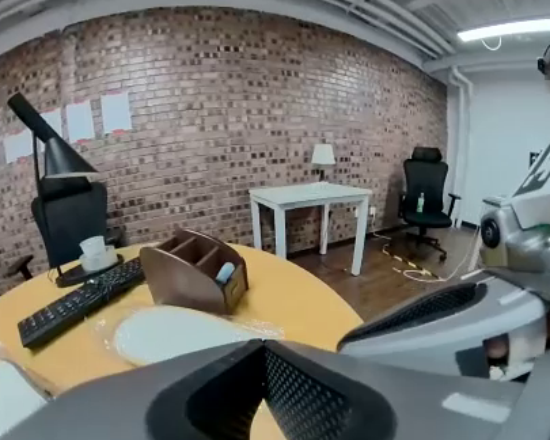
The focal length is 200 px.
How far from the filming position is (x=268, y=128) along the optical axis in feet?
5.61

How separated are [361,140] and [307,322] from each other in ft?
7.63

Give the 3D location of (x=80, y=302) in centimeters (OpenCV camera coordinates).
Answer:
(-38.0, 15.3, 28.0)

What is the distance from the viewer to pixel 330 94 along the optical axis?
1.88 m

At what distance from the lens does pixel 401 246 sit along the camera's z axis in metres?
2.29

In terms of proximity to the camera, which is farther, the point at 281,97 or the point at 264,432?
the point at 281,97

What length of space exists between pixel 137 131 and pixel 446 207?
11.413ft

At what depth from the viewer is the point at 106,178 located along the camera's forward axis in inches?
49.57

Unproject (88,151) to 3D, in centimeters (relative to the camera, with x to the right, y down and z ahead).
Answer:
(-136.3, -55.4, 115.6)

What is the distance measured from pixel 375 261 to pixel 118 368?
2220 millimetres

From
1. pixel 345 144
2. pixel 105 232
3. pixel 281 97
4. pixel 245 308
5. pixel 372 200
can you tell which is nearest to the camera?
pixel 245 308

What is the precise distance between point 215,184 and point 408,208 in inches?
85.07

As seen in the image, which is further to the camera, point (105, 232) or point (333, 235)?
point (333, 235)

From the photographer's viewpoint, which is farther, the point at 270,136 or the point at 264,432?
the point at 270,136

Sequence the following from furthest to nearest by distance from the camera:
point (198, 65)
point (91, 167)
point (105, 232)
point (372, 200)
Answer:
point (372, 200) > point (198, 65) > point (105, 232) > point (91, 167)

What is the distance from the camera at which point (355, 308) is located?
4.404 ft

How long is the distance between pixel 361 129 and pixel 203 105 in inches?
64.90

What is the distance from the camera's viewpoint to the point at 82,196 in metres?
0.97

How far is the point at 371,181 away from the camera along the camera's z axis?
2347 millimetres

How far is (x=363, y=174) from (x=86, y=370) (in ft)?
8.40

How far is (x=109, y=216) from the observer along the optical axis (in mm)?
1317

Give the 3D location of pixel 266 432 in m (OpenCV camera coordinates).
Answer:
(-0.004, 0.203, 0.136)

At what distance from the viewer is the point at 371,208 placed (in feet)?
8.03
